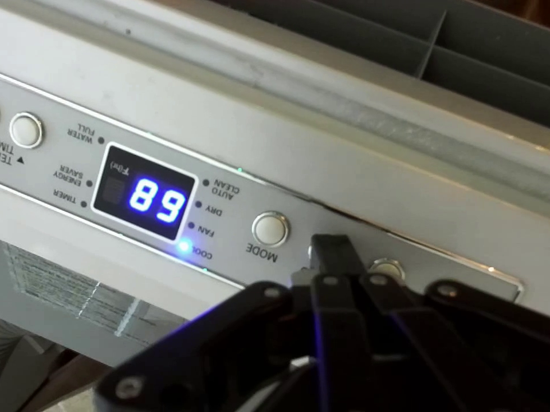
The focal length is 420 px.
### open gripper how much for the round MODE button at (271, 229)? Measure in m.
0.015 meters

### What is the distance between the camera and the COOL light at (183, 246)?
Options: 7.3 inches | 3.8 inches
7.3 inches

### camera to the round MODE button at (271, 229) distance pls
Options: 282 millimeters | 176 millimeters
176 millimeters

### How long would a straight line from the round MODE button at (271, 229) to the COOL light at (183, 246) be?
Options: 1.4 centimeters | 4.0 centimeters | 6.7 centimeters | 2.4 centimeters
4.0 centimeters

